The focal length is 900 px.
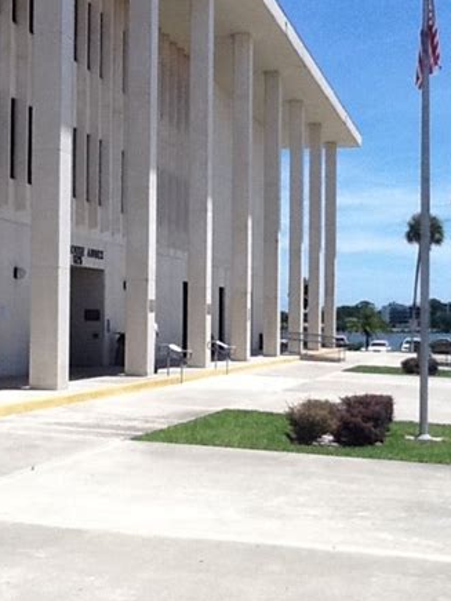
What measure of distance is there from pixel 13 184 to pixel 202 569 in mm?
16721

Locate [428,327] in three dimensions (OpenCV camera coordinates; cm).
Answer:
(316, 42, 1399)

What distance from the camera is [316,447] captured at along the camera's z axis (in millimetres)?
12380

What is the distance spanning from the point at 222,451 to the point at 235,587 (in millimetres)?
5888

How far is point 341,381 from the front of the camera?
26.7 meters

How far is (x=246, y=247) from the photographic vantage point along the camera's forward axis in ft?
111

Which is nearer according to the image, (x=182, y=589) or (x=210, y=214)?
(x=182, y=589)

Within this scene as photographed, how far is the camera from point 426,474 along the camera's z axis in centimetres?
1041

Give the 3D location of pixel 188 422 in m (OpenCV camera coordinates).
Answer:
(-0.59, 1.95, 14.39)

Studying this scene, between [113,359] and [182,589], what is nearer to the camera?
[182,589]

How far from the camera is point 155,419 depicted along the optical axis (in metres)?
14.9

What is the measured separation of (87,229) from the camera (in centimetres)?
2575

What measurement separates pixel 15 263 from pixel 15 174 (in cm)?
214

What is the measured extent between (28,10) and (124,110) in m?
6.20

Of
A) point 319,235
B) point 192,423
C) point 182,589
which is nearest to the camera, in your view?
point 182,589

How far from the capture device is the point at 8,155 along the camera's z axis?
21236mm

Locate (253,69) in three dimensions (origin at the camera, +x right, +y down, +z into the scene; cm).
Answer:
(114, -950, 3720)

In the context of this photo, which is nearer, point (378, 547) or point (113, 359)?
point (378, 547)

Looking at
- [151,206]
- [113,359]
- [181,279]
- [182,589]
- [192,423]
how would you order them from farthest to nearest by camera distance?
[181,279], [113,359], [151,206], [192,423], [182,589]

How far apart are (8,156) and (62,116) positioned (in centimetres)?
423

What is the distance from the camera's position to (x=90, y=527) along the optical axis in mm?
7249

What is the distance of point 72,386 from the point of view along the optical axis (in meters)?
18.9

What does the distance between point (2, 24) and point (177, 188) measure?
42.9 ft
